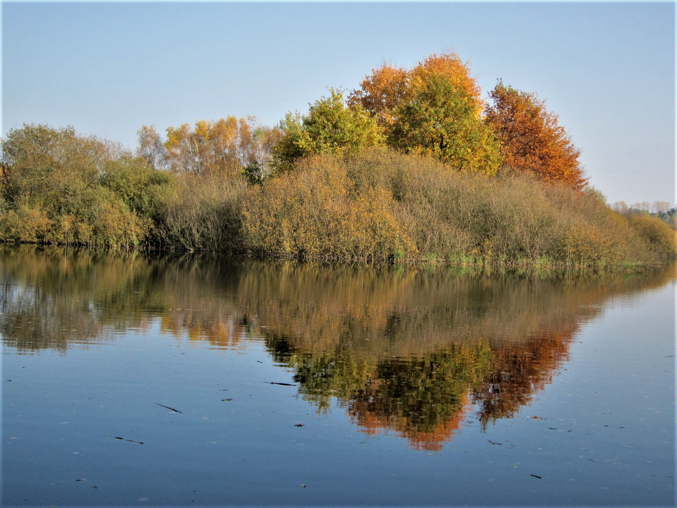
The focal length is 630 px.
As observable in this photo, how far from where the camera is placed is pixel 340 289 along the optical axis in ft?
64.7

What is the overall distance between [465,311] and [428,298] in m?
2.39

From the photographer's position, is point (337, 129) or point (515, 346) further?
point (337, 129)

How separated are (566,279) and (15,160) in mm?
36908

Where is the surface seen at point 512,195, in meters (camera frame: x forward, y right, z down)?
(34.03, 9.42, -3.15)

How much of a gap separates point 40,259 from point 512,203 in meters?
23.8

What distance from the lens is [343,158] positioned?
36906mm

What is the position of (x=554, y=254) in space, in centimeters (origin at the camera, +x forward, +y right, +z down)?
(3528, 1217, 4)

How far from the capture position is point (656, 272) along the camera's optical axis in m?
39.6

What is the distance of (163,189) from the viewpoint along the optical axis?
141ft

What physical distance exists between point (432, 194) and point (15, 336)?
85.3 ft

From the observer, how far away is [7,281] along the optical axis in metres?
18.8

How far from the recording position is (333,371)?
8984mm

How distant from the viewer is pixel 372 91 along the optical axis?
2009 inches

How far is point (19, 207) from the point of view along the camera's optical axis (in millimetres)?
42438

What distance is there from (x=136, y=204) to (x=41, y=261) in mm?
16295

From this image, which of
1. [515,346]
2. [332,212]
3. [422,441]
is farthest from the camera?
[332,212]

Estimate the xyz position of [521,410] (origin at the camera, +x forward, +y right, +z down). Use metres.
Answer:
(7.56, 2.21, 1.89)

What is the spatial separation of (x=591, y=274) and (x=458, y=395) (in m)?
27.3

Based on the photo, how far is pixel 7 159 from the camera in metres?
43.8

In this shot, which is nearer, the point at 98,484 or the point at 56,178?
the point at 98,484

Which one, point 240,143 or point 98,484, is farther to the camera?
point 240,143

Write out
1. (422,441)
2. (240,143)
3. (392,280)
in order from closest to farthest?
(422,441)
(392,280)
(240,143)
